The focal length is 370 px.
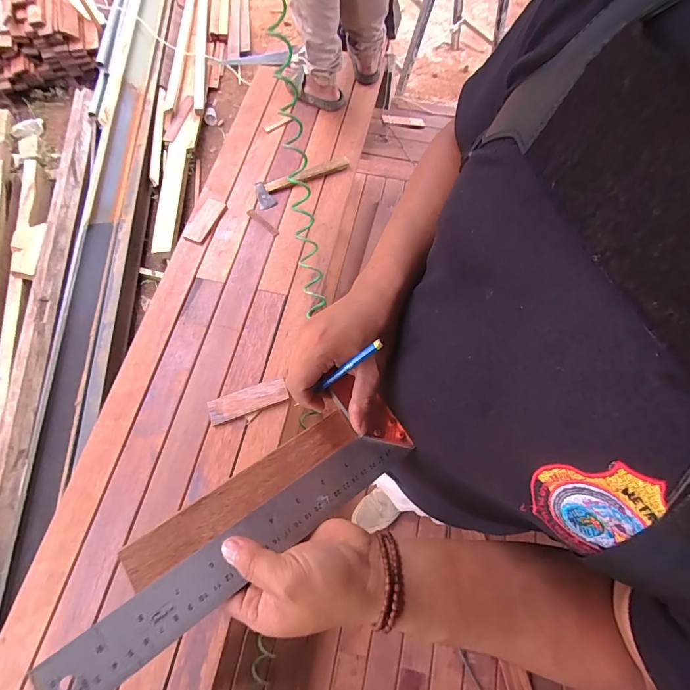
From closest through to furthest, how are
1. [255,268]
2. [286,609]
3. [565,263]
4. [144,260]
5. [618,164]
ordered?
[618,164] → [565,263] → [286,609] → [255,268] → [144,260]

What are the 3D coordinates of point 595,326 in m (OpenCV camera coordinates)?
(0.116, -0.008, 0.169)

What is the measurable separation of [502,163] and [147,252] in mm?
2592

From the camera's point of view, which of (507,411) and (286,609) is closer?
(507,411)

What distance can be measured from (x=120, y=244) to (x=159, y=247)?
211 mm

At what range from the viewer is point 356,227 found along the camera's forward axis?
1658 mm

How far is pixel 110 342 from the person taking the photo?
2124 millimetres

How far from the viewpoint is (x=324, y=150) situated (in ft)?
4.135

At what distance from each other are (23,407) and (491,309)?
249.7 centimetres

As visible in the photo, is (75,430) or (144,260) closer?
(75,430)

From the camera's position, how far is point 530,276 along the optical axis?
199mm

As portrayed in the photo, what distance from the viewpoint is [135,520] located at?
0.854 metres

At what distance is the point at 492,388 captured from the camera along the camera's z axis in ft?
0.709

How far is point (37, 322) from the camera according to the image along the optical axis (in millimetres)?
2046

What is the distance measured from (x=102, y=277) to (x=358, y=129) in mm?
1885

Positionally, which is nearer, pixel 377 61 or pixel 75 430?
pixel 377 61

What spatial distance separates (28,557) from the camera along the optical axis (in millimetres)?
1821

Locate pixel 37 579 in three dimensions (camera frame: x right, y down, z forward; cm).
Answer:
(-69.3, 52.8, 82.3)

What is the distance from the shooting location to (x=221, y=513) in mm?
286

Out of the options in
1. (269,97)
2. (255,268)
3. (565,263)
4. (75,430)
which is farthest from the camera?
(75,430)

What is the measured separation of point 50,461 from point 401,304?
2.431 m

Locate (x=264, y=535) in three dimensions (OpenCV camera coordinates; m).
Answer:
(-0.063, 0.150, 0.288)

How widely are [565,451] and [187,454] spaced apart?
2.948 ft
